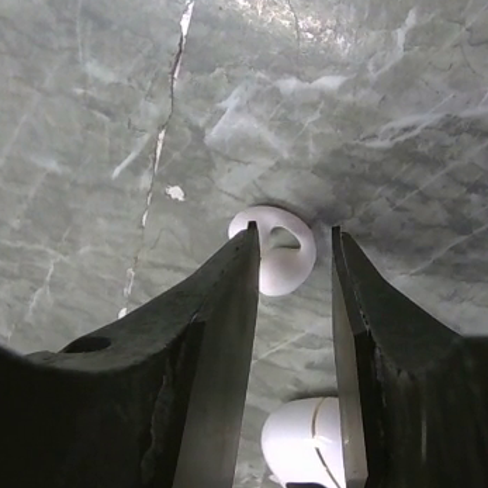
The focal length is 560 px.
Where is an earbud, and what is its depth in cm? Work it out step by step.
Location: (284, 269)
Endpoints: (255, 207), (298, 284)
Span in the image = √((298 − 255)² + (284 − 207)²) = 88 px
Actual span ≈ 2.7 cm
Depth = focal length × actual span / span in the image = 560 × 2.7 / 88 = 17.2 cm
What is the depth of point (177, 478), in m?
0.07
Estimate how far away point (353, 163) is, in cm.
15.2
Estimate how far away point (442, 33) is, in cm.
12.8
